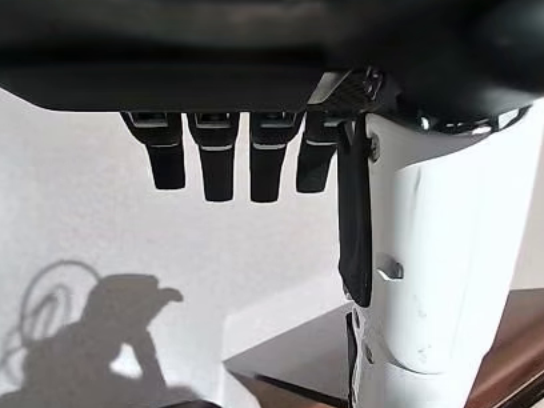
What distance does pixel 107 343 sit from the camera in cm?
55.2

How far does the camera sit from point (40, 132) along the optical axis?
621mm

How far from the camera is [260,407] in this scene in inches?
22.77

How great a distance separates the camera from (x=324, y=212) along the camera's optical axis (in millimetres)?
711

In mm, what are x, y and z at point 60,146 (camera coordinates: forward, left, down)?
(624, 310, -85)

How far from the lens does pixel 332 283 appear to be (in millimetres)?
673

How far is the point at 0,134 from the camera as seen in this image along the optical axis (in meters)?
0.604

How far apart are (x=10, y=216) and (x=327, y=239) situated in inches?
18.36

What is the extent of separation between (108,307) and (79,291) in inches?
1.76

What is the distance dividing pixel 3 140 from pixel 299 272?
471 millimetres

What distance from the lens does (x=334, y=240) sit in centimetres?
70.1

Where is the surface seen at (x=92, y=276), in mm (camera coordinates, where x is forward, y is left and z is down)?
(577, 246, 100)

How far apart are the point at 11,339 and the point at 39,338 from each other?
0.106 feet

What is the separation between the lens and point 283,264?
0.659 metres

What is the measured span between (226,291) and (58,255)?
237mm

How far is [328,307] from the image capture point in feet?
2.167

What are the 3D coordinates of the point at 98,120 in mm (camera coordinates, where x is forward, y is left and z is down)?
(651, 265, -126)

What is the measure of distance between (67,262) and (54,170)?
0.138 metres
